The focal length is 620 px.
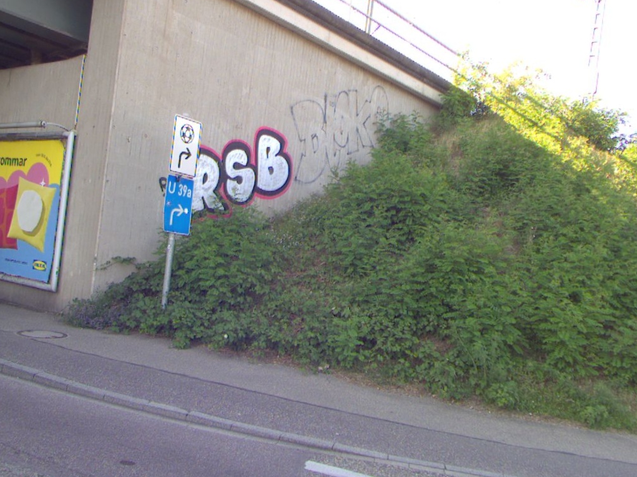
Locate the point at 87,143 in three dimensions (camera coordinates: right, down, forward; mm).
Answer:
(-4021, -1584, 10579)

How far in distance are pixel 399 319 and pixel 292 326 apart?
5.21ft

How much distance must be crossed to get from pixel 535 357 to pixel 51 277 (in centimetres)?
794

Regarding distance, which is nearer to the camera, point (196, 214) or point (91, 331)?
point (91, 331)

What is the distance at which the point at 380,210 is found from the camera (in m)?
10.6

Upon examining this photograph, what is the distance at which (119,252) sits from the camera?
34.5 ft

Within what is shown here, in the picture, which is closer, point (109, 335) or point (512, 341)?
point (512, 341)

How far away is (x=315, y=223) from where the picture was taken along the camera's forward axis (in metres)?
12.6

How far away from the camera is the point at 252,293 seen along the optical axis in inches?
403

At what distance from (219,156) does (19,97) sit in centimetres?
407

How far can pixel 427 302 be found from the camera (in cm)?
932

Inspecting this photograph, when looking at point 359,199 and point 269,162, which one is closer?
point 359,199

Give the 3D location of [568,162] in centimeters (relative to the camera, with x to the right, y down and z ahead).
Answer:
(506, -147, 1331)

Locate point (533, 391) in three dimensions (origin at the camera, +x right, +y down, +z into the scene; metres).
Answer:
(2.69, 1.86, 8.03)

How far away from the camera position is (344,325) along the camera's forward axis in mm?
8344

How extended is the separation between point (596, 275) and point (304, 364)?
4.42 metres

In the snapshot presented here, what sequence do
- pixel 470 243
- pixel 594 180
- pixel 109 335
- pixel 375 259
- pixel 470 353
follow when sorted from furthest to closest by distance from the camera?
pixel 594 180 → pixel 375 259 → pixel 470 243 → pixel 109 335 → pixel 470 353

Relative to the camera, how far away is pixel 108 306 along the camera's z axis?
10.1 m

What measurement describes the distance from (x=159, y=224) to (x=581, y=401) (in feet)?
23.8

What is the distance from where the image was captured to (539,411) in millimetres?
7795

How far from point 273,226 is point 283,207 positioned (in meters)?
0.69

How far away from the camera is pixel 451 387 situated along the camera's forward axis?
8021 mm

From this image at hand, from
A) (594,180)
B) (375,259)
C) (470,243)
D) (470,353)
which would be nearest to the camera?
(470,353)
